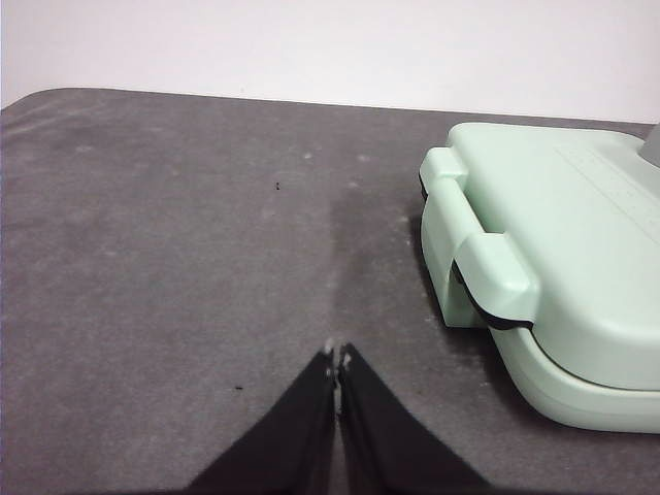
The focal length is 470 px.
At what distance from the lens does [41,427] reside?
0.737 ft

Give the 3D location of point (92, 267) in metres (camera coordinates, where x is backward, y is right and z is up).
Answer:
(-0.327, -0.170, -0.014)

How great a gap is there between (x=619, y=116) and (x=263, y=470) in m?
0.830

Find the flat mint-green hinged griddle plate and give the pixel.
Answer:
[576, 258]

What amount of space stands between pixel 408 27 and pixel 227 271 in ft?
1.531

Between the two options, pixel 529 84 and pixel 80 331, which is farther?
pixel 529 84

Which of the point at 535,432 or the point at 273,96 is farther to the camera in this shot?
the point at 273,96

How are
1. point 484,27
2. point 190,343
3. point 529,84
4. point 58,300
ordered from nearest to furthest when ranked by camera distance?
point 190,343 → point 58,300 → point 484,27 → point 529,84

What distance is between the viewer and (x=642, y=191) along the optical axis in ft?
0.955

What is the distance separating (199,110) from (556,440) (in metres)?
0.550

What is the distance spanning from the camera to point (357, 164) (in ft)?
1.681

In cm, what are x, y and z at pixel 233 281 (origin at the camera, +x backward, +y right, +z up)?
(-32.7, -7.3, -2.3)

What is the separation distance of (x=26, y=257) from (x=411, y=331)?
27.2 cm

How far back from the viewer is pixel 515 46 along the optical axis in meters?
0.660

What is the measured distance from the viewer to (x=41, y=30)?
1.957 ft

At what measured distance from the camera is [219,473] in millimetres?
69

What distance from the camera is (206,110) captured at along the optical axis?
617 millimetres

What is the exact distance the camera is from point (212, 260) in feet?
1.131
